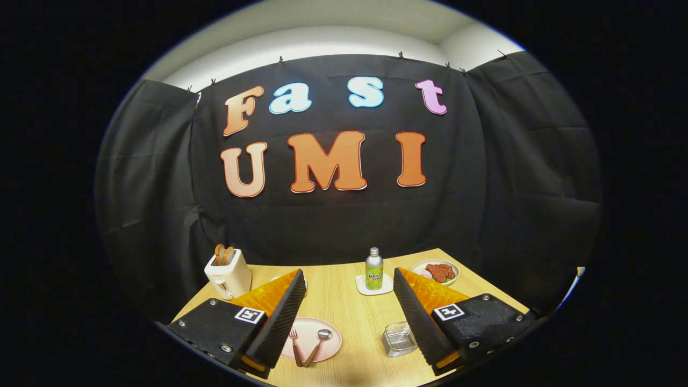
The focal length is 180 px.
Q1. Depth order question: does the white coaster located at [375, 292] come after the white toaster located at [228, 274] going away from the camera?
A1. yes

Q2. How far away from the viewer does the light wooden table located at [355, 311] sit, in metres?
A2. Close to 0.428 metres.

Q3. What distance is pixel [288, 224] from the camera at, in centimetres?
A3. I'd estimate 80.0 centimetres.

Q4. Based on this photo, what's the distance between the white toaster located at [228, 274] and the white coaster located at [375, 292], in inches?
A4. Somewhere around 18.9 inches.

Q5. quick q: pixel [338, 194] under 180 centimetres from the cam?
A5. yes

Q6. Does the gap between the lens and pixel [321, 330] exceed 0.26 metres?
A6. yes

